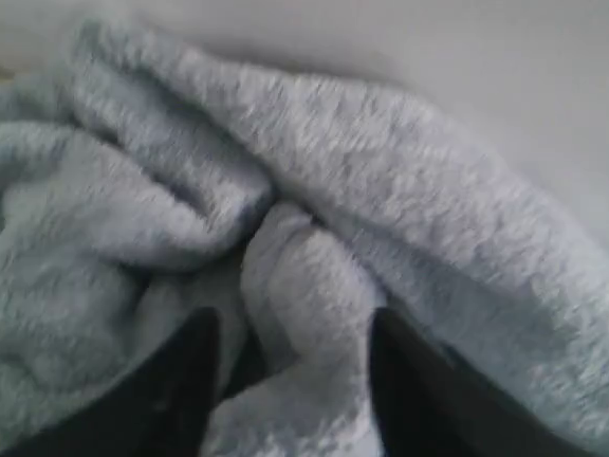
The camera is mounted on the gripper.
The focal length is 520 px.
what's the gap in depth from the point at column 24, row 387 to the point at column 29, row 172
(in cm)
The extra depth of the point at column 29, row 172 over the point at column 24, row 387 is 3.6 cm.
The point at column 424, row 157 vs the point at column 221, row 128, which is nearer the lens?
The nearer to the camera, of the point at column 424, row 157 and the point at column 221, row 128, is the point at column 424, row 157.
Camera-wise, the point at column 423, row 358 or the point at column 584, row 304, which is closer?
The point at column 423, row 358 and the point at column 584, row 304 differ in depth, and the closer of them is the point at column 423, row 358.
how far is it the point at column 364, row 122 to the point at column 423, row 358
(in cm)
As the crow flies, the point at column 364, row 122 to the point at column 423, row 358 is 7.3 cm.
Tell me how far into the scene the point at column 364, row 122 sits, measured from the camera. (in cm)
The distance between the lens and the point at column 364, row 122 is 14.4 cm.
